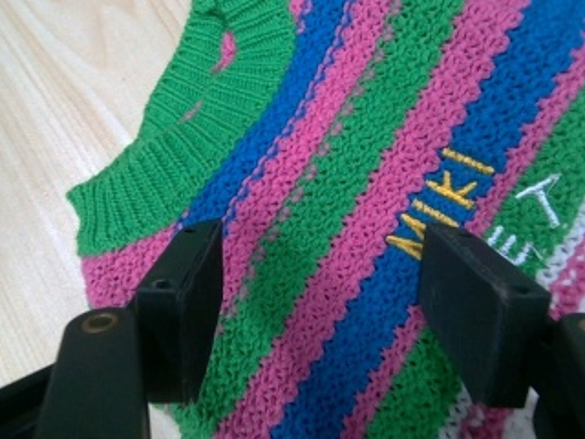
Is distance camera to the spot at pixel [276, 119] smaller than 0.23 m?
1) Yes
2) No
1
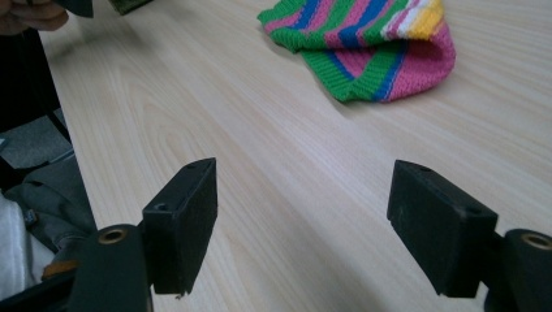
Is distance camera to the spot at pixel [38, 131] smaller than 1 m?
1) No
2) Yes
1
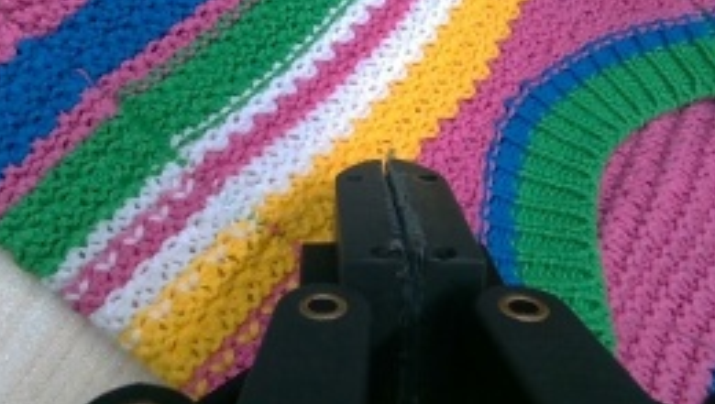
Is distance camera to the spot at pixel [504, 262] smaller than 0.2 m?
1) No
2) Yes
2
